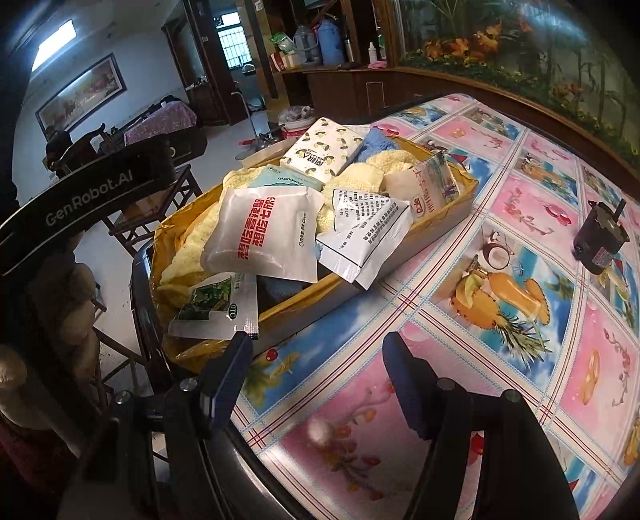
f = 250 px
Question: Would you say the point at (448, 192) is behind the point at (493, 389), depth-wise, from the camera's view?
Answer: Yes.

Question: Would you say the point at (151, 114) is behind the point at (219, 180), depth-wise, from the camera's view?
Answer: Yes.

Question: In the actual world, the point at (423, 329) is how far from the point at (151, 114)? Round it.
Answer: 385 centimetres.

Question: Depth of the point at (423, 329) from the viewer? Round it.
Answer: 16 centimetres.

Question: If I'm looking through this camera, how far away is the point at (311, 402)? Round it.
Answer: 14 centimetres.

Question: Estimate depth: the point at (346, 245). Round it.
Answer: 14 centimetres.

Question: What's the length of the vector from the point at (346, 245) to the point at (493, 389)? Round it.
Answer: 14 centimetres.

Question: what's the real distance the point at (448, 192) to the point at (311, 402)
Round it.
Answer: 21 centimetres.

